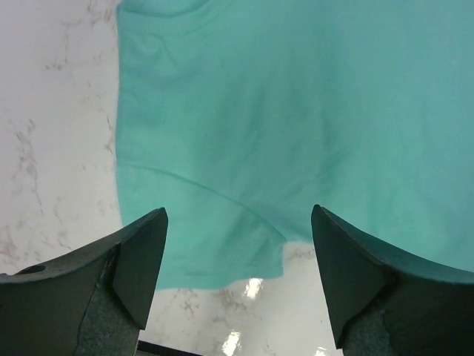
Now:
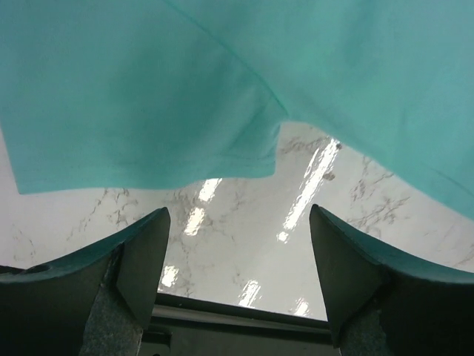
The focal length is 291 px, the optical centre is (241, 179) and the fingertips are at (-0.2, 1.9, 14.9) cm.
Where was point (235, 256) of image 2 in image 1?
[264, 331]
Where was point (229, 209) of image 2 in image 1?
[257, 299]
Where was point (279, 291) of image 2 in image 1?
out of view
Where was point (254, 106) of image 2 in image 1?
[263, 238]
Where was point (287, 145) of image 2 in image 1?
[291, 255]
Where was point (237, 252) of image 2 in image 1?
[265, 328]
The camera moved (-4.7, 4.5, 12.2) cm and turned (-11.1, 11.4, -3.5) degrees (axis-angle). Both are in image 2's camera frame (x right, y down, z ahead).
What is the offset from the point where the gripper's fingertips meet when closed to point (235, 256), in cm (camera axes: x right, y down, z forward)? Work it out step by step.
Same point in image 1: (264, 331)
Lens distortion: small
Without the rotation = (264, 331) rotated by (11.1, -11.4, 3.5) degrees = (199, 265)
Shift in x = 199 - 235 = -36 px
Pixels from centre = 199 - 241 = -42 px
Depth = (focal length * move right - pixels from centre * move ahead) / shift = (291 * (-4.7) - (-42) * 12.2) / (-36) = (-1367.7 - (-512.4)) / (-36) = -855.3 / (-36) = 23.8 cm
Right of the camera = (x - centre x) * depth / focal length = (235 - 241) * 23.8 / 291 = -0.5 cm
Down from the camera = (y - centre y) * depth / focal length = (256 - 179) * 23.8 / 291 = 6.3 cm
Offset = (right, down, depth) - fingertips = (-0.5, 6.3, 23.8) - (-0.2, 1.9, 14.9) = (-0.3, 4.4, 8.9) cm
Is that point where the fingertips would close? no
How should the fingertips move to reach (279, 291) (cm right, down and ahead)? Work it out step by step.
Same point in image 1: out of view, so can't triangulate
Depth by eye: about 26.2 cm
Right of the camera = (x - centre x) * depth / focal length = (279 - 241) * 26.2 / 291 = 3.4 cm
Down from the camera = (y - centre y) * depth / focal length = (291 - 179) * 26.2 / 291 = 10.1 cm
Offset = (right, down, depth) - fingertips = (3.4, 10.1, 26.2) - (-0.2, 1.9, 14.9) = (3.6, 8.2, 11.3) cm
Is that point where the fingertips would close? no
